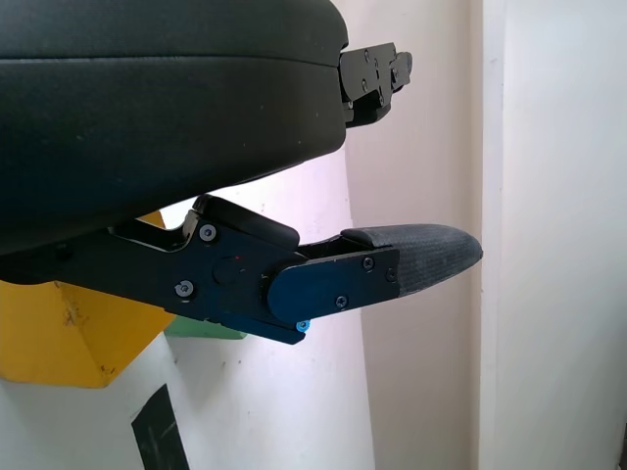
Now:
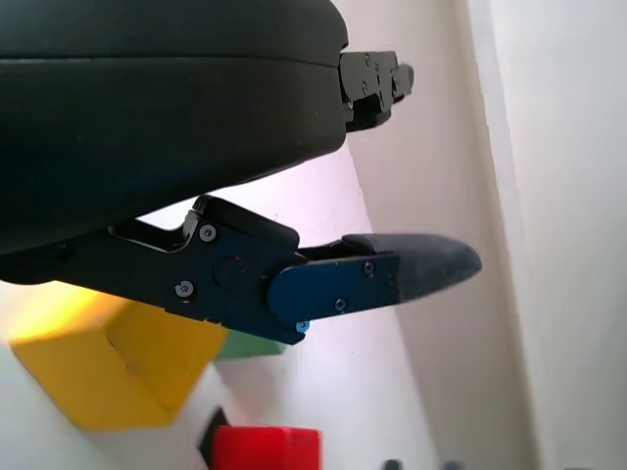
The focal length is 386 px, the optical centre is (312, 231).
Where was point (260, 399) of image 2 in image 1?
[208, 385]
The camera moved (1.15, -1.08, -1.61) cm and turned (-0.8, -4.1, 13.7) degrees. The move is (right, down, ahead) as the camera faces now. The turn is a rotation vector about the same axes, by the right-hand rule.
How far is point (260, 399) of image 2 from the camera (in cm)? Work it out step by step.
Match in image 1: (208, 385)
Lens distortion: small
With the camera's turn undone = (208, 385) rotated by (0.8, 4.1, -13.7) degrees = (275, 393)
Disparity in x = 275 - 260 = 15 px
Pixels from centre = 275 - 312 = -37 px
Depth = (focal length * move right - pixels from centre * move ahead) / disparity = (386 * 1.15 - (-37) * (-1.61)) / 15 = (443.9 - 59.57) / 15 = 384.33 / 15 = 25.6 cm
